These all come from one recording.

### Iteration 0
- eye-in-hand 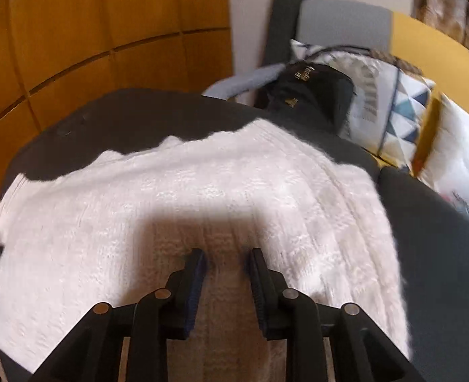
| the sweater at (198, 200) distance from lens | 13.7 cm |
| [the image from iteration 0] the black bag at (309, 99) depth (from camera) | 51.8 cm |
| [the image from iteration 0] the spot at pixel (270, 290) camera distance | 7.8 cm |

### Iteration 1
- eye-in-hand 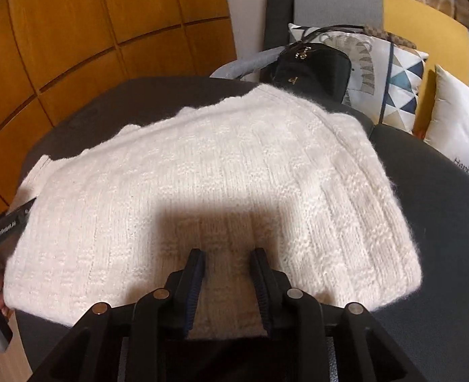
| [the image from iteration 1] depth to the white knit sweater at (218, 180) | 14.5 cm |
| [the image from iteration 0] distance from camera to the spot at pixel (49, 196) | 15.2 cm |
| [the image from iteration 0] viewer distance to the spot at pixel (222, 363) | 7.4 cm |
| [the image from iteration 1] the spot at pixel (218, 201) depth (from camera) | 13.3 cm |
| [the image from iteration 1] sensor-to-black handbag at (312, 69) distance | 51.2 cm |
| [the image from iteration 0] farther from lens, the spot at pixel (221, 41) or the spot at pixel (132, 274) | the spot at pixel (221, 41) |
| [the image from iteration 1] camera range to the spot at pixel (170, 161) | 16.8 cm |
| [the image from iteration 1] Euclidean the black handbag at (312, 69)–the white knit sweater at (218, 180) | 57.0 cm |
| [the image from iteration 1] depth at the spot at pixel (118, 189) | 15.4 cm |
